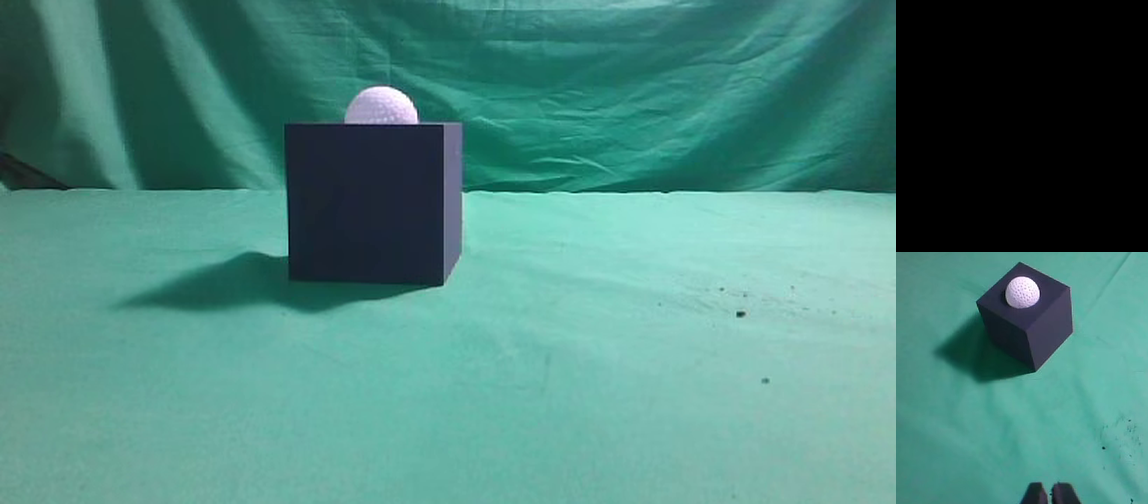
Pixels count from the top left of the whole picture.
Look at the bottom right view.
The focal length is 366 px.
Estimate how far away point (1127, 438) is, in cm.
41.8
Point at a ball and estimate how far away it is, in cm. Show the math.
Location: (1023, 291)
Edge pixels: (1005, 292), (1039, 292)
Apparent size = 1039 - 1005 = 34 px
Real size ≈ 3.9 cm
Distance from the camera = focal length * real size / apparent size = 366 * 3.9 / 34 = 42.0 cm
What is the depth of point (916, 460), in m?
0.428
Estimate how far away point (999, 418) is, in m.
0.444
